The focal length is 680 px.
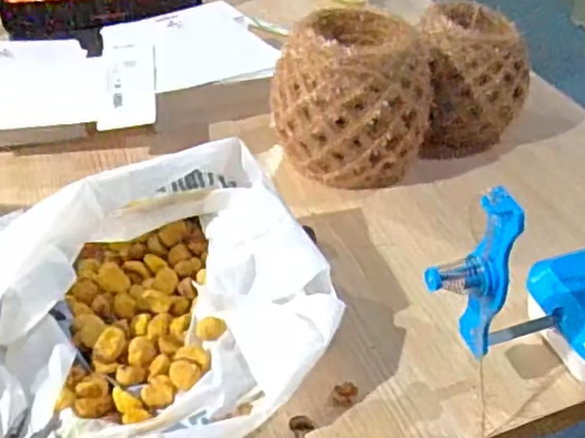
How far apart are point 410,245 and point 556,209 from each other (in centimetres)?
16.3

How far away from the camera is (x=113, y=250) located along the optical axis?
1.867 feet

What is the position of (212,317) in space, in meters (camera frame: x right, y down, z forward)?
(-0.057, 0.071, 0.496)

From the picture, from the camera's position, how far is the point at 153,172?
0.519 m

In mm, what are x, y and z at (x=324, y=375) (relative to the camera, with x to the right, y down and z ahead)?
(23, 112, 483)

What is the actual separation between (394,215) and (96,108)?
320mm

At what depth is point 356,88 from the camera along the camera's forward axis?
601mm

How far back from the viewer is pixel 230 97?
0.766 metres

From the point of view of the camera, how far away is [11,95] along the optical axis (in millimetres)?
715

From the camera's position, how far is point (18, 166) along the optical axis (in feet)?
2.302

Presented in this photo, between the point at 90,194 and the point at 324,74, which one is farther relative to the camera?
the point at 324,74

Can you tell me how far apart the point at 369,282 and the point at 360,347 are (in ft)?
0.249

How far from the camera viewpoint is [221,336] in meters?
0.493

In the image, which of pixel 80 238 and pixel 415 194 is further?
pixel 415 194

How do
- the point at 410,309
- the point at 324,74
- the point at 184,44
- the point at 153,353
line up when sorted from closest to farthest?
the point at 153,353
the point at 410,309
the point at 324,74
the point at 184,44

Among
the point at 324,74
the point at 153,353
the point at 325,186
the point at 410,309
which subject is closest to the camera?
the point at 153,353

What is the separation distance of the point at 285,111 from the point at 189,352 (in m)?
0.268

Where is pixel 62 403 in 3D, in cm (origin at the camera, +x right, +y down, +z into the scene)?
(-14.8, 12.0, 45.6)

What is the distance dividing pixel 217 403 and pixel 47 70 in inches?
18.28

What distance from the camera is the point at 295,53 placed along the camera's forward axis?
625mm

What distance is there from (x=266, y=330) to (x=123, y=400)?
0.105 metres

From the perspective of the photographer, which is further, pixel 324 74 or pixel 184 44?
pixel 184 44

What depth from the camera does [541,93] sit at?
82.8 cm
